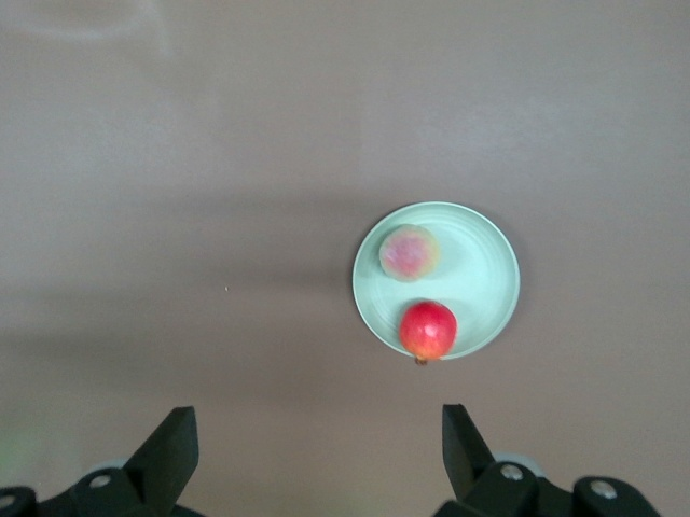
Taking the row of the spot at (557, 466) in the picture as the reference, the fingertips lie above it.
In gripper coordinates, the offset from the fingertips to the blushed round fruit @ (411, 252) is 9.4 centimetres right, 2.7 centimetres up and 36.8 centimetres forward.
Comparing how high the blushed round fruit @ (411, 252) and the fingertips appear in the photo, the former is higher.
